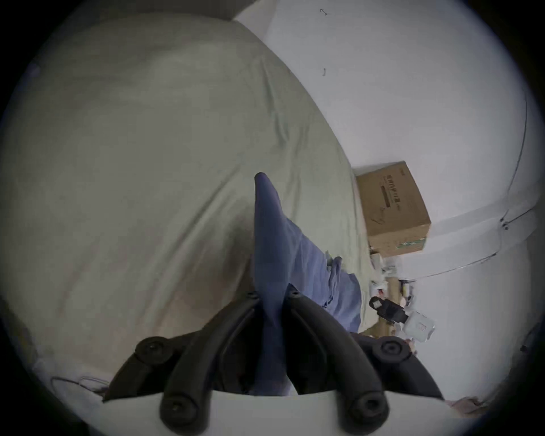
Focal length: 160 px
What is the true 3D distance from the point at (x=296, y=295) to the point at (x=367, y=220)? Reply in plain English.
Looks like 47.1 inches.
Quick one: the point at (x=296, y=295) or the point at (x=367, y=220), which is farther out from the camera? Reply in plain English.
The point at (x=367, y=220) is the more distant one.
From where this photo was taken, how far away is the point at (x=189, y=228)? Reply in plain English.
I'd say 5.2 inches.
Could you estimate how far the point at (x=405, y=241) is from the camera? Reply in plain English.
Roughly 37.7 inches.
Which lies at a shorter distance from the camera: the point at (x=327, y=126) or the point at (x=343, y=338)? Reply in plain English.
The point at (x=343, y=338) is closer.
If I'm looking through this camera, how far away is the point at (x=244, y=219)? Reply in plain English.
Somewhere near 7.4 inches.
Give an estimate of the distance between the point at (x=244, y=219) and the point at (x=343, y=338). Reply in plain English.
Approximately 6.2 inches.
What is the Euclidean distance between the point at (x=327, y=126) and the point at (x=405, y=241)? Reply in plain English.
Just about 39.9 inches.
